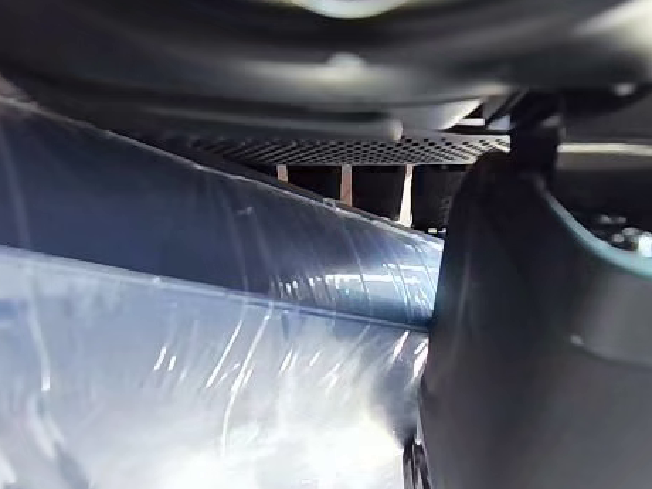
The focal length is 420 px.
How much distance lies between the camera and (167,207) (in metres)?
0.072

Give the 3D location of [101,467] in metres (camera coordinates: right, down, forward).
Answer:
(-0.038, 0.037, 0.075)

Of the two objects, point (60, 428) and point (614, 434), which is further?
point (60, 428)

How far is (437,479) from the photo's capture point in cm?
7.2

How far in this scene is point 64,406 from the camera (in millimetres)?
66

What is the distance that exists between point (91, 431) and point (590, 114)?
0.083 m

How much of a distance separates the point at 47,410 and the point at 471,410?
6.2 centimetres

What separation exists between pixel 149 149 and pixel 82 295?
3.2 centimetres

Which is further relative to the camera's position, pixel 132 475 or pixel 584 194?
pixel 132 475

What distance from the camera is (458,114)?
0.179ft

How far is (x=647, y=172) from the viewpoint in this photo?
45 millimetres

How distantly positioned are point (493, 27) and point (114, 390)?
0.233 ft

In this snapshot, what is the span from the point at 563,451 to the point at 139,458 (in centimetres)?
6.7

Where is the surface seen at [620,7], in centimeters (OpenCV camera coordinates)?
(2.7, -2.2, 3.7)

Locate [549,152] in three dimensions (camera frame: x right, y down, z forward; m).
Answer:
(0.025, -0.010, 0.046)

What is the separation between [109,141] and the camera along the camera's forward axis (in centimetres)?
7.6

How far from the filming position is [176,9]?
0.147 feet

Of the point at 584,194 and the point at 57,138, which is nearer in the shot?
the point at 584,194

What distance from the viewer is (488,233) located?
0.054 metres

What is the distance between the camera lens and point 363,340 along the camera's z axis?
0.079 m

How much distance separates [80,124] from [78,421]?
49 millimetres
